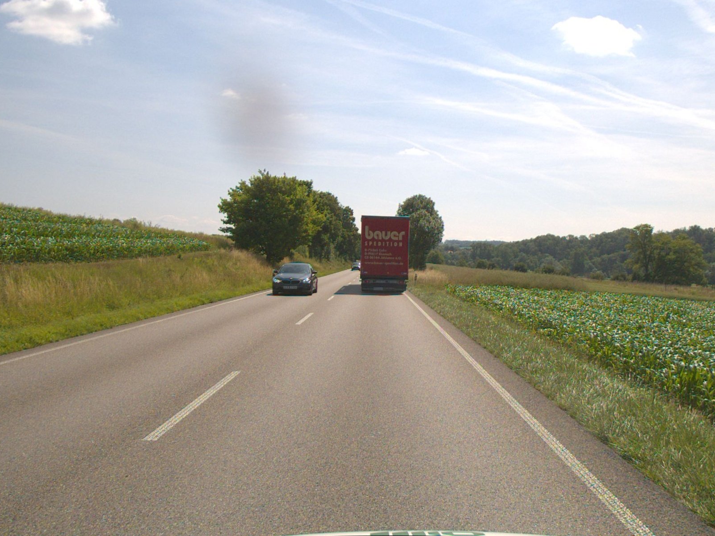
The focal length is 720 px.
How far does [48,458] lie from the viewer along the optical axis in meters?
5.75

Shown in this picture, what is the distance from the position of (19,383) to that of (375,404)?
4.57 metres

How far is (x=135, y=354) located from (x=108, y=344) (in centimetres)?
180

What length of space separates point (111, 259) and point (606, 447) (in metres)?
30.5

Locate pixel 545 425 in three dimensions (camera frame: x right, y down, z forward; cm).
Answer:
(181, 145, 688)

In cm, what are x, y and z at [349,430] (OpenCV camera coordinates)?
(-8, 142, 662)

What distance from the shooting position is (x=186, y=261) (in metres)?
41.6

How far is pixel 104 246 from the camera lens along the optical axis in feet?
105

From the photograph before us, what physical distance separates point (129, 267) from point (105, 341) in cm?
1719

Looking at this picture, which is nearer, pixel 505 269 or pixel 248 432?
pixel 248 432

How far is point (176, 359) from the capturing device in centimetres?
1141

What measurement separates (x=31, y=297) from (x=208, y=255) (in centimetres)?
3223

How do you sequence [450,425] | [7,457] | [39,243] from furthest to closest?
[39,243] → [450,425] → [7,457]

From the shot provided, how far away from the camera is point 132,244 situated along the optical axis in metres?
38.9

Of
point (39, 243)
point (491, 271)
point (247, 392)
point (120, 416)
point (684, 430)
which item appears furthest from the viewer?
point (491, 271)

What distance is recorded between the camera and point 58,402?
789 centimetres

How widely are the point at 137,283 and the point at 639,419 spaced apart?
23.2 metres

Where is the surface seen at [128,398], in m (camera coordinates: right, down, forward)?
(-2.57, 1.40, 8.22)

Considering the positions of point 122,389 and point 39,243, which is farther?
point 39,243

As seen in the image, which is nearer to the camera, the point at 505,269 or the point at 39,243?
the point at 39,243

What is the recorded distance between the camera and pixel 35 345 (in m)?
12.9

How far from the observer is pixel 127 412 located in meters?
7.43

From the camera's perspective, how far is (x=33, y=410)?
7474 mm
